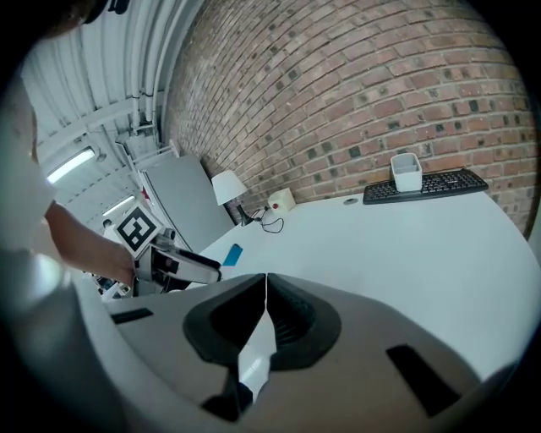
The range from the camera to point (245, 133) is 71 cm.
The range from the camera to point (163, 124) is 149 cm.
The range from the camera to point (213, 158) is 106 cm.
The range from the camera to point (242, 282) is 8 cm.
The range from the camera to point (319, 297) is 6 cm.
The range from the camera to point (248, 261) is 43 cm.
